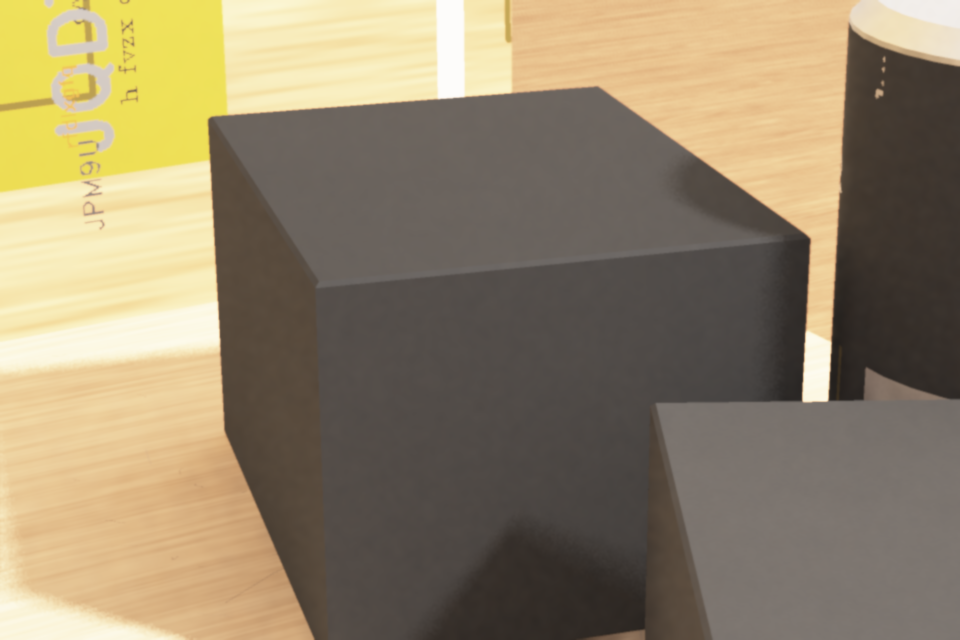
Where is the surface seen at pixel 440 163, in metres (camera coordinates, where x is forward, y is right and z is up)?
(0.398, -0.008, 0.030)

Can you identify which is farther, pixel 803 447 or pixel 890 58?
pixel 890 58

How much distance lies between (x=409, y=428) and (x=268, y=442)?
59 mm

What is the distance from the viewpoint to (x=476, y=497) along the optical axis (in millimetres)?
355

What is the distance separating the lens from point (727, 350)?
0.359 metres

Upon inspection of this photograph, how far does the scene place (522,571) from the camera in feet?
1.190

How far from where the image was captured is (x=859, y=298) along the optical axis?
361 millimetres

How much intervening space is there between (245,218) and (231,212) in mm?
17

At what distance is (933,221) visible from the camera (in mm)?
341

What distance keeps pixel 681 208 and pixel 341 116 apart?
92 mm

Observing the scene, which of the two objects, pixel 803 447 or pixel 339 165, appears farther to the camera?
pixel 339 165

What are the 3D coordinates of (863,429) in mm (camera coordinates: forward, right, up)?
(327, 60, -17)

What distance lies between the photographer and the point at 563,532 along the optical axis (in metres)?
0.362

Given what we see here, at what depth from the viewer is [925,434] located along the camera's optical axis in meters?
0.325

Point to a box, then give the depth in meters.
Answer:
(480, 349), 0.346 meters

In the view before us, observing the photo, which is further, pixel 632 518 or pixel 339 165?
pixel 339 165

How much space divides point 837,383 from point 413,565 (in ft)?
0.275

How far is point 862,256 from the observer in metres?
0.358
